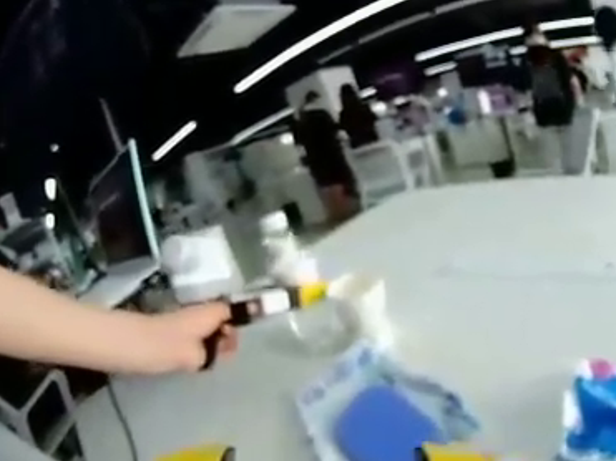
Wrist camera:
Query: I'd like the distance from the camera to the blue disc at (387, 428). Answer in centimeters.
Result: 25.4 centimeters
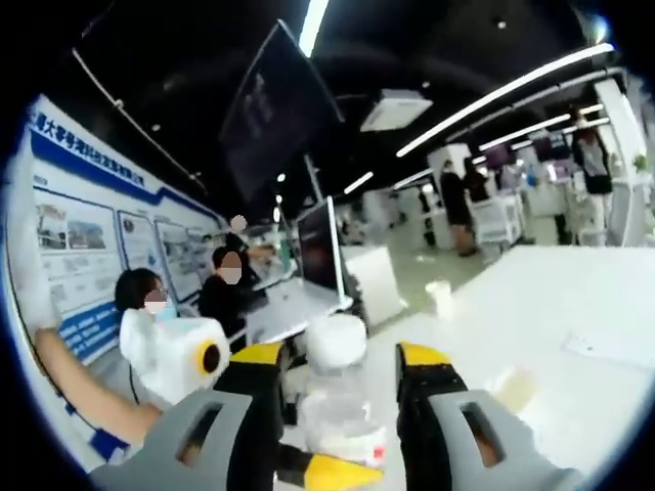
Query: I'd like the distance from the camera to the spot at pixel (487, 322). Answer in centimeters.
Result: 41.6 centimeters
